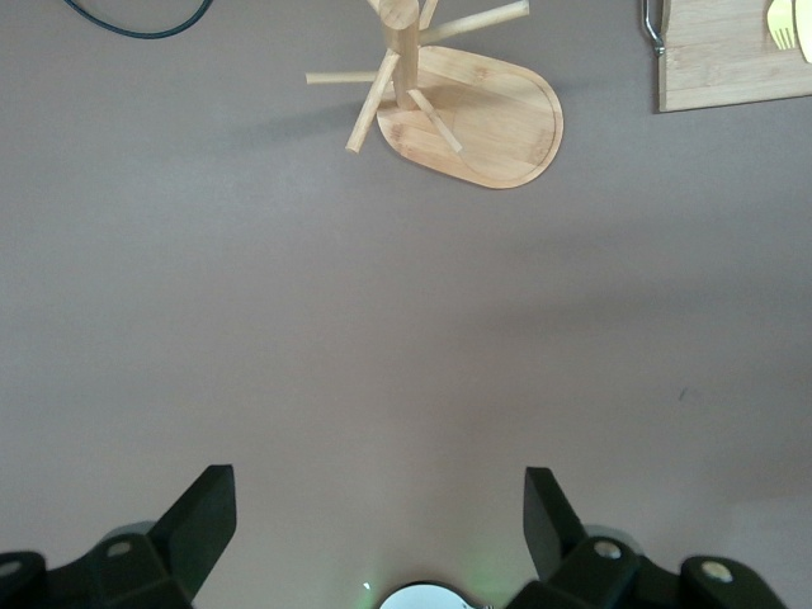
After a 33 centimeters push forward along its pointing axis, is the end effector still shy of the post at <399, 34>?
No.
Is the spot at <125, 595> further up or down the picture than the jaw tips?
Down.
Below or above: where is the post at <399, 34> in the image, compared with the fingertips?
Above.
